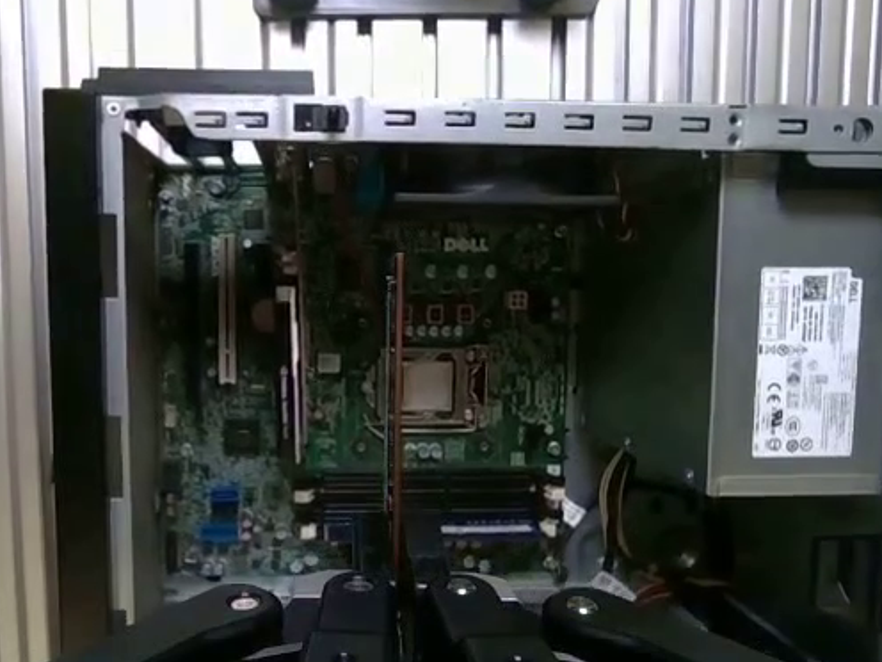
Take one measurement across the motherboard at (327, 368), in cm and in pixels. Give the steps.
True span ≈ 24.3 cm
Edges: (162, 372), (565, 364)
Apparent span = √((565 - 162)² + (372 - 364)²) = 403 px
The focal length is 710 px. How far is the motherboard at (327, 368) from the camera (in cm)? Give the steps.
Distance from the camera = focal length × true span / apparent span = 710 × 24.3 / 403 = 42.8 cm
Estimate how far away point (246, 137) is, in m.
0.25
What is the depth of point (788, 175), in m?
0.27
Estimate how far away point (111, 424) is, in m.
0.27
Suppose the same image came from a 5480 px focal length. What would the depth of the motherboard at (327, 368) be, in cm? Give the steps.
Distance from the camera = focal length × true span / apparent span = 5480 × 24.3 / 403 = 330.4 cm
